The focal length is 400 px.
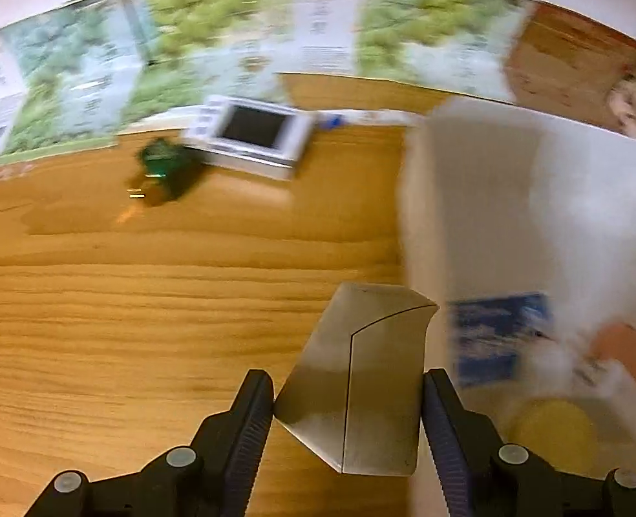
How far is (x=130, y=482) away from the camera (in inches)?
2.70

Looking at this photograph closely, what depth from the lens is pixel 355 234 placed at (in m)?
0.286

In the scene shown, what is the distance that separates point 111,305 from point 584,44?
1.671ft

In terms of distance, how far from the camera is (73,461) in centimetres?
21.4

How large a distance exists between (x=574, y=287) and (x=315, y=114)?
0.261 meters

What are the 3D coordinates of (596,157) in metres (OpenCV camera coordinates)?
(0.220, -0.084, 0.253)

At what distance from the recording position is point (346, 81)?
1.132 feet

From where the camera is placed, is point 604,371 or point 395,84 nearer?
point 604,371

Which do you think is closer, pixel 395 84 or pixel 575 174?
pixel 575 174

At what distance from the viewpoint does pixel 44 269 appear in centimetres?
26.6

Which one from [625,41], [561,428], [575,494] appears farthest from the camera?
[625,41]

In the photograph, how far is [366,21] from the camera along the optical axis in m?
0.325

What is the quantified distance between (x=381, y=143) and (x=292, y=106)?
84 mm

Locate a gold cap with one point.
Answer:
(150, 190)

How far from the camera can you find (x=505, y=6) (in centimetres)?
28.5

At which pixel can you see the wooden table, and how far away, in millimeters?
[83,337], 248 millimeters

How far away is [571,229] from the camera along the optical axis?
0.958 ft

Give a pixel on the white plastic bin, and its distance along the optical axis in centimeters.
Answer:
[549, 183], 29.1 centimeters

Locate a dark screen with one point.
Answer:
(251, 134)

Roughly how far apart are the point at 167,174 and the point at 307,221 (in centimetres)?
10.6

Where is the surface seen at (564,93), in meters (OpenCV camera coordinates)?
(0.277, -0.194, 0.362)
